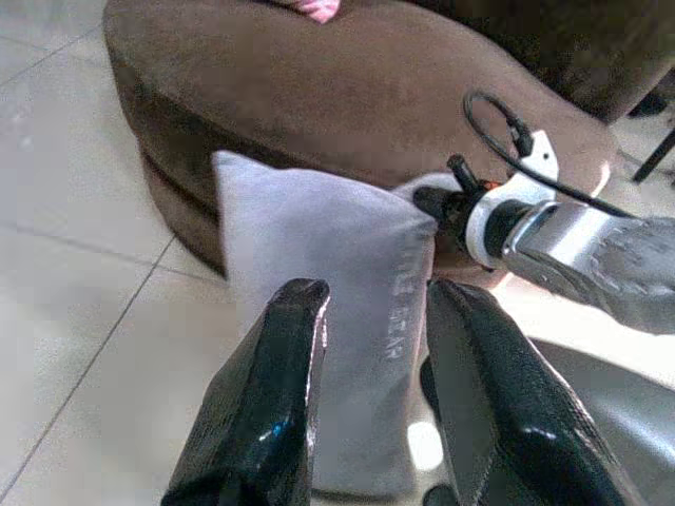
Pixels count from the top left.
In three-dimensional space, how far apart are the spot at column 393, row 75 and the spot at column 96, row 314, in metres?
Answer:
Straight line: 0.566 m.
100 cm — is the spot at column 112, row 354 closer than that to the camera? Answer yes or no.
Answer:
Yes
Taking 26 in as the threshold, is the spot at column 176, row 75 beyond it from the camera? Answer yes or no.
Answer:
No
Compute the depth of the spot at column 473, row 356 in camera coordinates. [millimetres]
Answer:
Maybe 70 mm.
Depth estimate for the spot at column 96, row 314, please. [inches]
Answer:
Looks like 26.4 in.
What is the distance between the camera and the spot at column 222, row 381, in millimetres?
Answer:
That's 69 mm.
